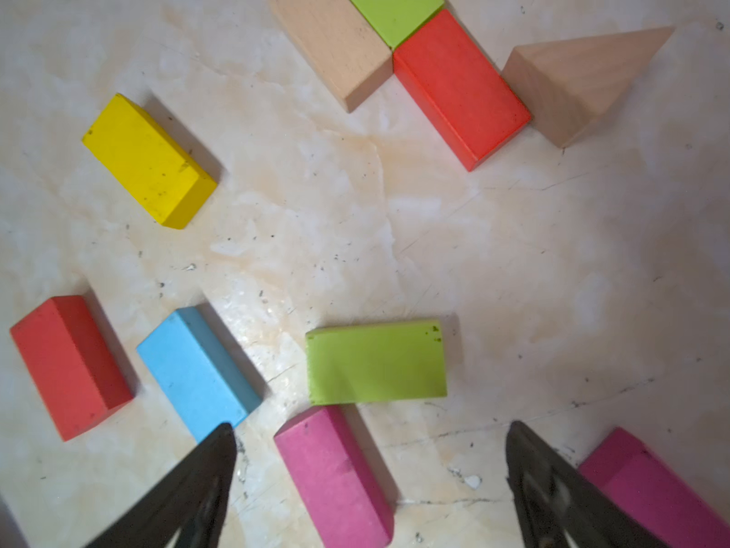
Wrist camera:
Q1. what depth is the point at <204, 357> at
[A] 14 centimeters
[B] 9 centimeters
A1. [A]

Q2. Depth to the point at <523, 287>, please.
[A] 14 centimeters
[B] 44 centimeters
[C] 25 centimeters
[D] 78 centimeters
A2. [A]

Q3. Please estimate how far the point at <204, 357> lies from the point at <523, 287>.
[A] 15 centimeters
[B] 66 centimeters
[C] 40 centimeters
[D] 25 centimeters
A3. [A]

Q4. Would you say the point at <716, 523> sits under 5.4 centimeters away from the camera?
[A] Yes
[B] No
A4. [B]

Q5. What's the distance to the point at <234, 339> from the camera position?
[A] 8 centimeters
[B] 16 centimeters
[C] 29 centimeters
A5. [B]

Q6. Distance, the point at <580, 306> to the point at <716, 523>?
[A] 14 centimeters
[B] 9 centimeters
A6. [B]

